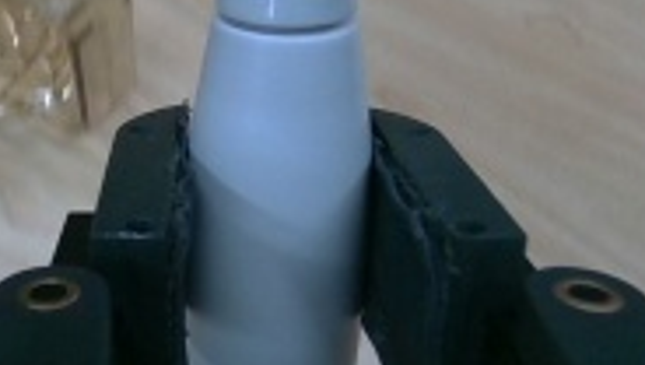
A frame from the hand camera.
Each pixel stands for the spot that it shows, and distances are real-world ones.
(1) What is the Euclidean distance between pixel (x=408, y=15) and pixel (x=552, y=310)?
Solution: 21.6 centimeters.
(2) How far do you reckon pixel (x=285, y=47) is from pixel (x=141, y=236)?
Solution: 2.5 centimeters.
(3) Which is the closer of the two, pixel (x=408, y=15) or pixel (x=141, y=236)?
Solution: Pixel (x=141, y=236).
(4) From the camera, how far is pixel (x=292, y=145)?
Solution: 8.4 centimeters.
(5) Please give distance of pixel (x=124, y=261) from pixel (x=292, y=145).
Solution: 2.3 centimeters.
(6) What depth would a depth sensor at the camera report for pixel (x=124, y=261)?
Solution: 7.3 centimeters.
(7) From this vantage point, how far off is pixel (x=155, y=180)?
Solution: 8.3 centimeters.
